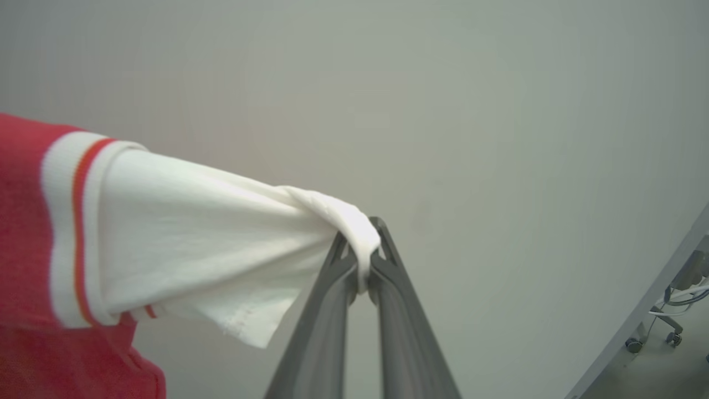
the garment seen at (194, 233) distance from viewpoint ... 113 mm
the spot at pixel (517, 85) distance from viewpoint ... 282 mm
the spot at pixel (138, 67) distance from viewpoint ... 261 mm
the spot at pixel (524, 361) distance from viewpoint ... 394 mm
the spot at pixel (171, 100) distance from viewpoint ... 270 mm
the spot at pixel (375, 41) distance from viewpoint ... 259 mm
